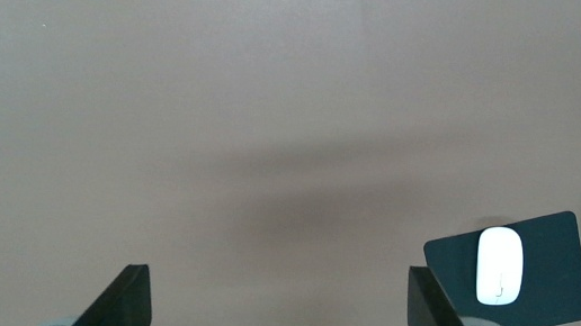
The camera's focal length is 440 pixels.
**Is the width of the white mouse larger than 40 mm?
A: Yes
B: No**
A: Yes

**Does the white mouse have to move left or right to be centred horizontally in the picture?
A: left
B: right**
A: left

